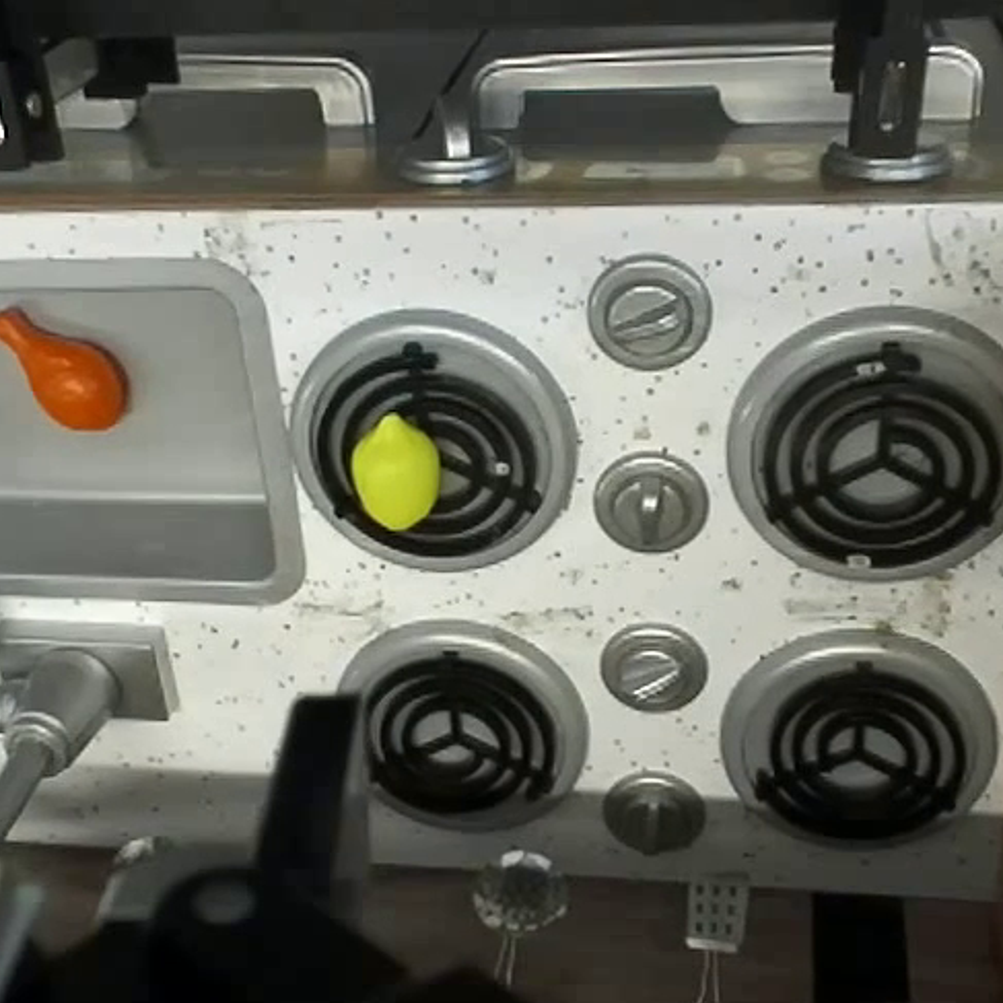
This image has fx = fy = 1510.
Query: Let's figure out how wide the black burner at column 880, row 462 is. Measure in cm.
Result: 10.0 cm, roughly.
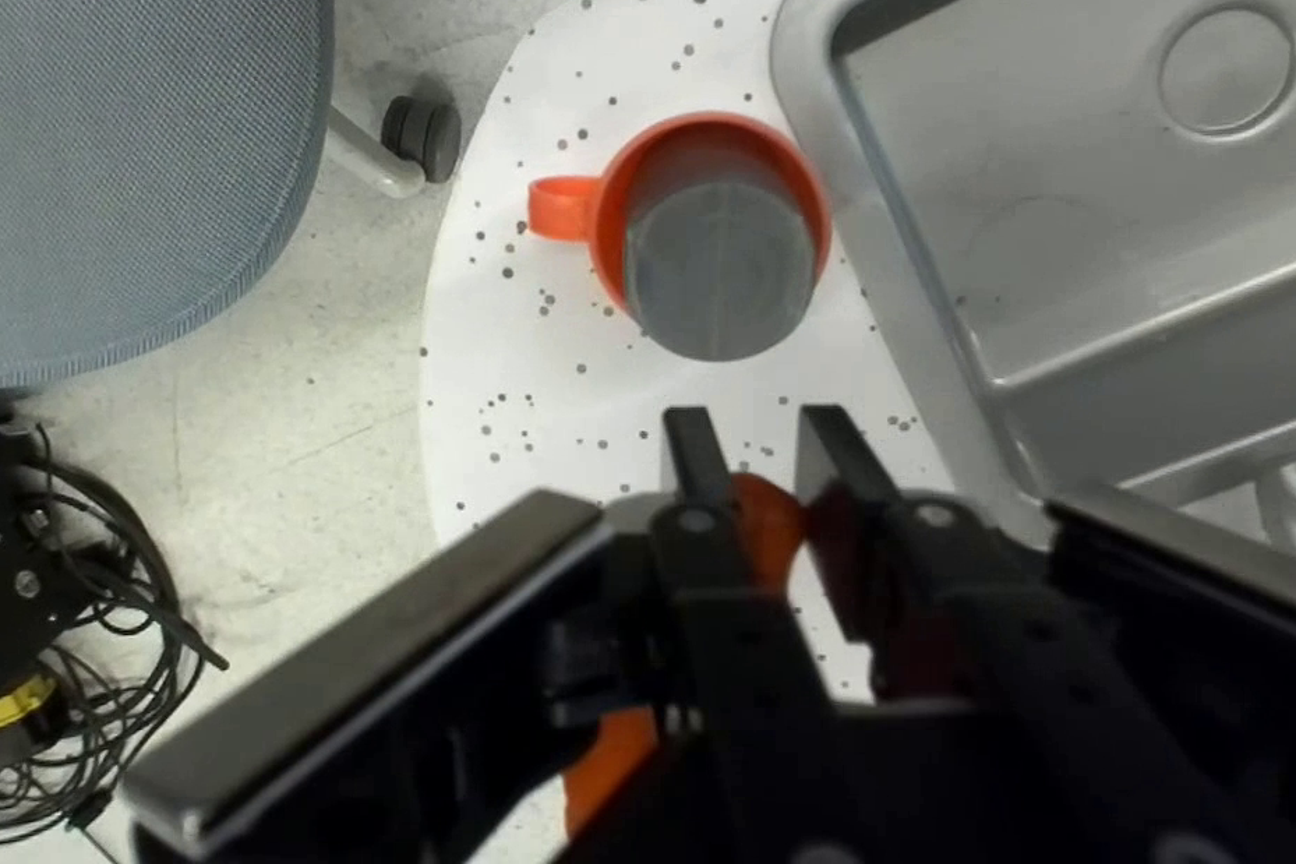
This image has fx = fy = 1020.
Query: Let's figure out how wide the cup is. Measure in cm.
Result: 5.8 cm, roughly.
